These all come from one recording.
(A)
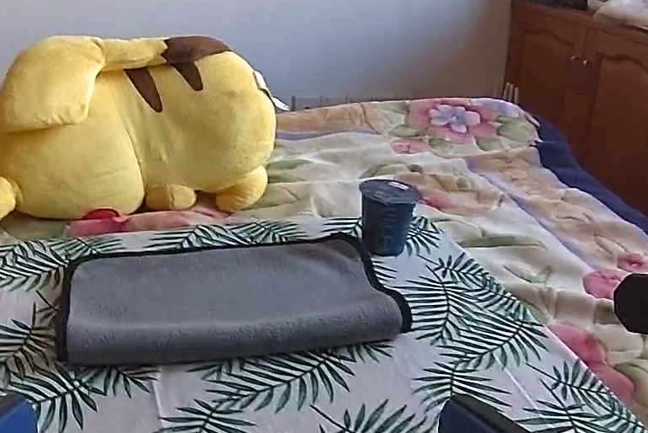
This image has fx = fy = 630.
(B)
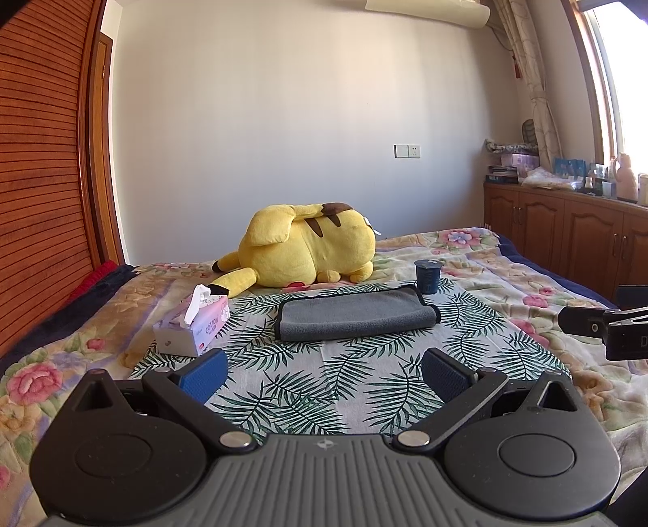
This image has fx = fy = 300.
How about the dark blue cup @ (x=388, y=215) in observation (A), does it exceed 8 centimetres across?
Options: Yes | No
No
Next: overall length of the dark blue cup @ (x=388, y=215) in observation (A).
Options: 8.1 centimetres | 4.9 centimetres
8.1 centimetres
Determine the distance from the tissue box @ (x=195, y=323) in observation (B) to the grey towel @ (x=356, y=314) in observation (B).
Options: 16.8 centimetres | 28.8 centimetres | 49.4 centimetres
28.8 centimetres
